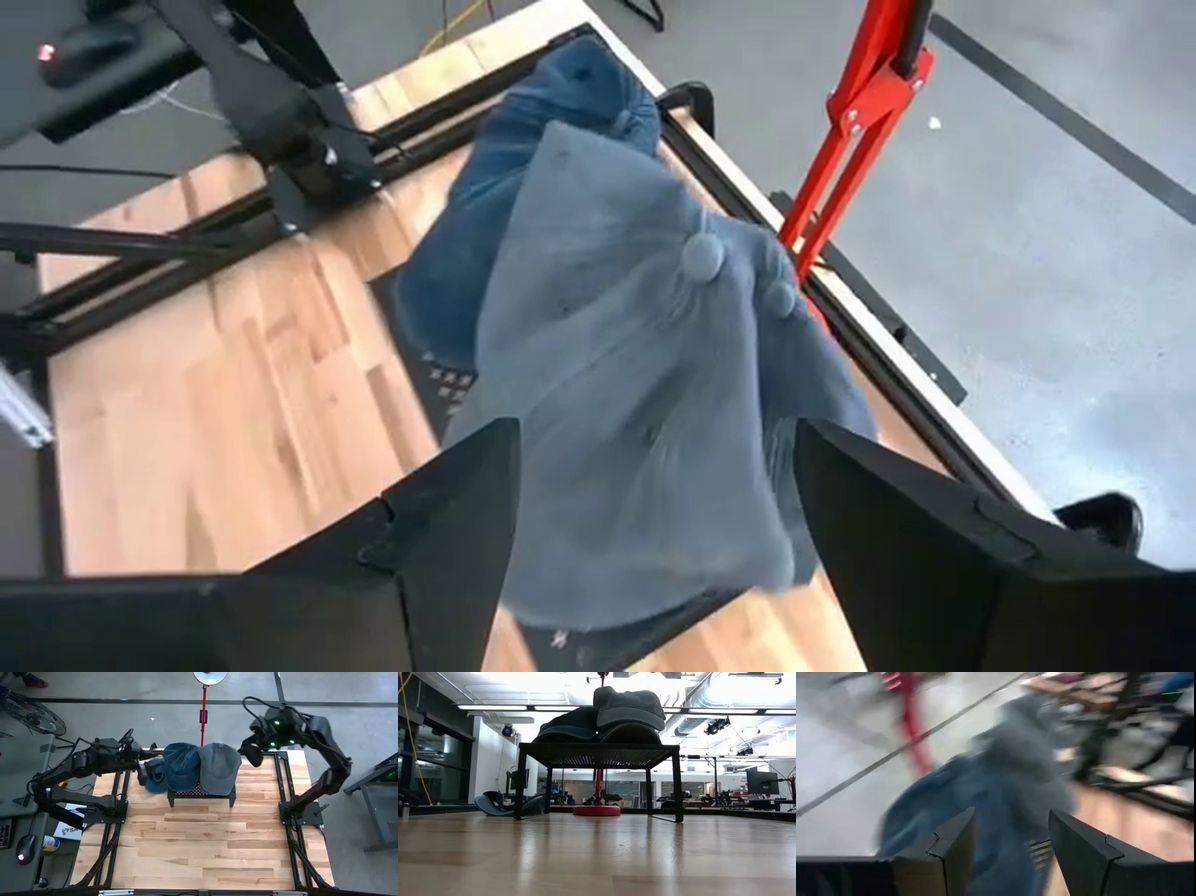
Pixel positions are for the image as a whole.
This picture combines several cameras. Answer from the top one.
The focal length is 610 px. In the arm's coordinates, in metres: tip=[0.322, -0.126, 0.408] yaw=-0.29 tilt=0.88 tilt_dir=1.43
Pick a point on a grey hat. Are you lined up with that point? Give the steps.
Grey hat: at (645, 393)
Where the gripper would land if lowered vertically: (702, 557)
Error right in the image ≈ -0.016 m
Error up in the image ≈ 0.056 m
Image right, in the arm's axes = (cos(yaw), sin(yaw)) = (cos(-0.29), sin(-0.29)) = (0.958, -0.286)
Image up, in the arm's axes = (-sin(yaw), cos(yaw)) = (0.286, 0.958)
Move = error right × image right + error up × image up = -0.016 × (0.958, -0.286) + 0.056 × (0.286, 0.958) = (0.001, 0.058) m
Goal = tip + move = (0.322, -0.126) + (0.001, 0.058) = (0.323, -0.068) m
Length of the move = √(0.001² + 0.058²) = 0.058 m
Lined up (within 0.02 m)? 0.058 ≥ 0.02, so no
